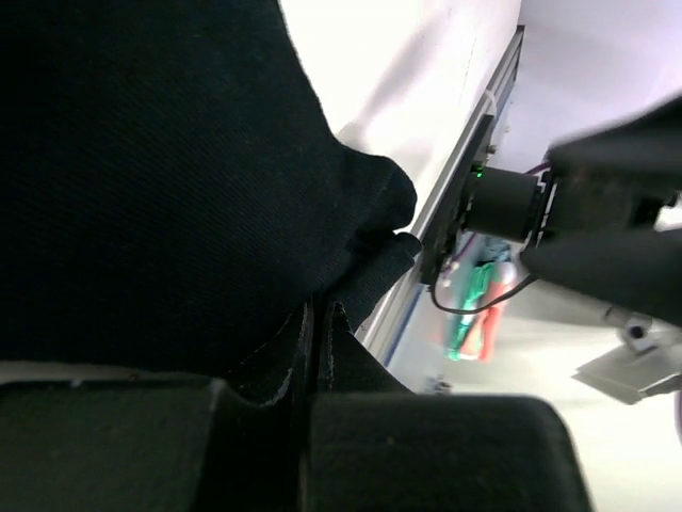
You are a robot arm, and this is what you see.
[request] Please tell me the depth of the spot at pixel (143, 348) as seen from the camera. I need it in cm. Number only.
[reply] 9.0
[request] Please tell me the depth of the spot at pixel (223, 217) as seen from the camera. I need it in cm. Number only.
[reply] 9.8
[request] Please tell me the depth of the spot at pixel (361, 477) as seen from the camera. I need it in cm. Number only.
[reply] 2.9
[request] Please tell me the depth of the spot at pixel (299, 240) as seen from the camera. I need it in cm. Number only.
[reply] 12.7
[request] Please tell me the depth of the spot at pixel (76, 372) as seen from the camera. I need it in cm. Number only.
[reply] 8.0
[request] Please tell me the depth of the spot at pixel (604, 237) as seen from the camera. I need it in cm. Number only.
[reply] 14.2
